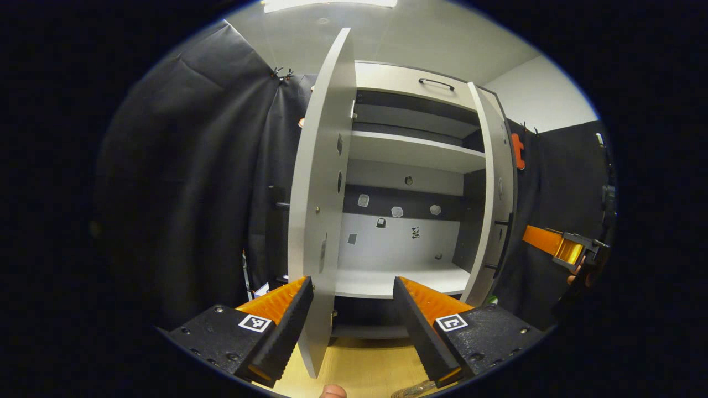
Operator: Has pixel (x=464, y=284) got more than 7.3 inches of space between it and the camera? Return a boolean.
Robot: true
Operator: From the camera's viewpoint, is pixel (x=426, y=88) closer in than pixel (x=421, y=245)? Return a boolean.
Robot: true
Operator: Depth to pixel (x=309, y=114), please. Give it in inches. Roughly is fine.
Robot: about 5 inches
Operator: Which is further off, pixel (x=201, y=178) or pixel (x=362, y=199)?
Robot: pixel (x=362, y=199)
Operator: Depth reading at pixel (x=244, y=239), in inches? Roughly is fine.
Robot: about 25 inches
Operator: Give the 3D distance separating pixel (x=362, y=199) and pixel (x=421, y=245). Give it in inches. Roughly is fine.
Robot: about 12 inches
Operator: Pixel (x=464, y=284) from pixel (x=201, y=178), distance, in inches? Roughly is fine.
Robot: about 34 inches
